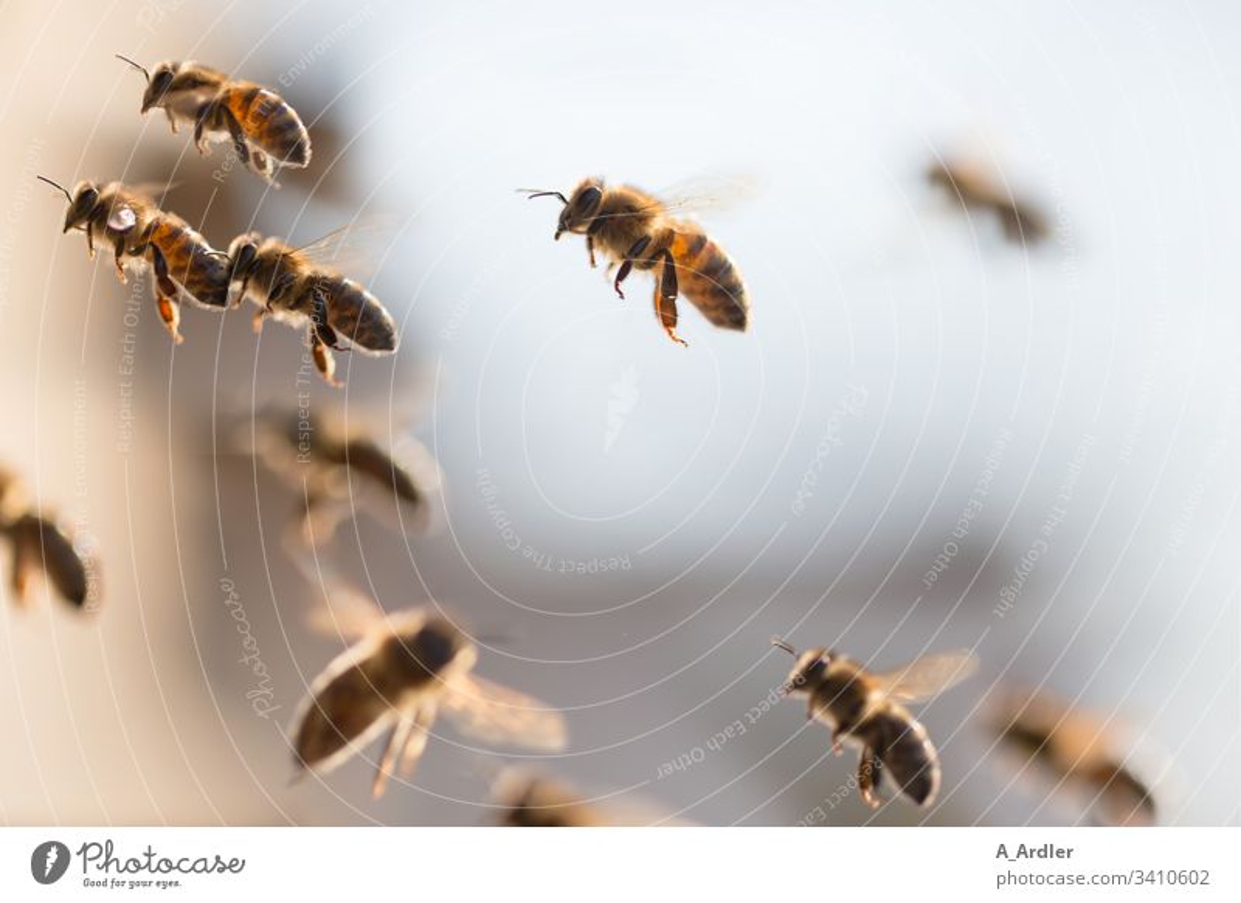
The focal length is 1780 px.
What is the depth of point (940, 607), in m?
0.128
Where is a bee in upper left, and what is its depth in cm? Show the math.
Pixel: (228, 115)
Edge pixels: (117, 55), (309, 155)
Size in the image = sqrt((309 - 117)**2 + (155 - 55)**2) = 216 px
Physical size ~ 1.5 cm
Depth = focal length * physical size / size in the image = 1780 * 1.5 / 216 = 12.4 cm
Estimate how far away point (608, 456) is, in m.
0.127
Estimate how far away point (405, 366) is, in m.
0.125
